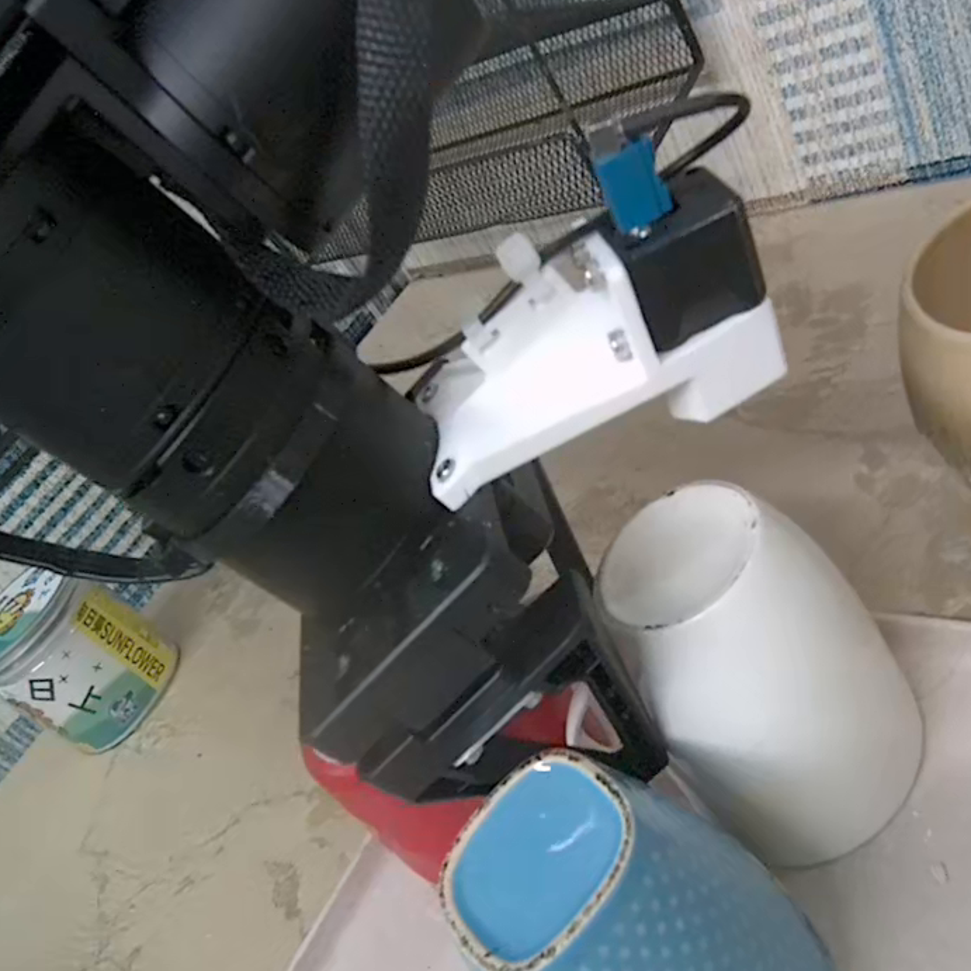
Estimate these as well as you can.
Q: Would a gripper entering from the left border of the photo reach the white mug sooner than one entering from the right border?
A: no
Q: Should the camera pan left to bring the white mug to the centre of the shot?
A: no
